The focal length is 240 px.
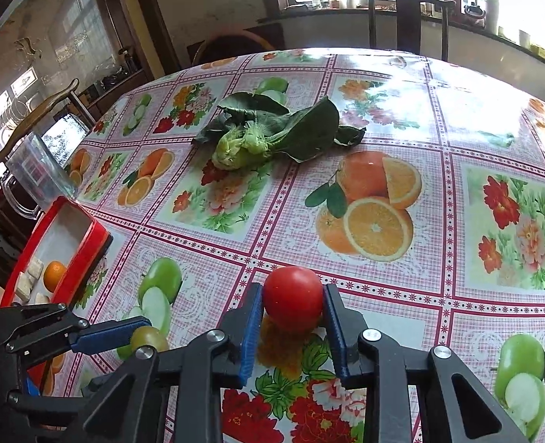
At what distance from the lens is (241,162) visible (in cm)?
19.4

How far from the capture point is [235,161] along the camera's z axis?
193mm

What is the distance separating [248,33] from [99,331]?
5.481 ft

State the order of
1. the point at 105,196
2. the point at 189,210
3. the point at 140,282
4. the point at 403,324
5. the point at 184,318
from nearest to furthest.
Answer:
1. the point at 403,324
2. the point at 184,318
3. the point at 140,282
4. the point at 189,210
5. the point at 105,196

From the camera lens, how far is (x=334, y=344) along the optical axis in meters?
0.08

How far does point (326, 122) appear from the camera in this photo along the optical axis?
0.18 m

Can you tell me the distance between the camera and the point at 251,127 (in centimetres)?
21.2

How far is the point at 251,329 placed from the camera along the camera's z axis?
86 mm

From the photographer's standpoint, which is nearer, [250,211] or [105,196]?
[250,211]

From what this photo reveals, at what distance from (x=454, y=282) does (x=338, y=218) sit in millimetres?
88

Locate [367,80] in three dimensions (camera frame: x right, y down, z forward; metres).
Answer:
(0.105, -0.162, 0.224)

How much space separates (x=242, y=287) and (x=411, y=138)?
0.580 ft

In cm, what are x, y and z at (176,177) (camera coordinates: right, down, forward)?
(-10.2, -4.6, 23.7)

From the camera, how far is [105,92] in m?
1.00

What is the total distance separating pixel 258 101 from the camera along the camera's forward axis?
22.6 centimetres

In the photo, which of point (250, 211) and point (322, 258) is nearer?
point (322, 258)

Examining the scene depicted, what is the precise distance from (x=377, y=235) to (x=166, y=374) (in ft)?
0.45
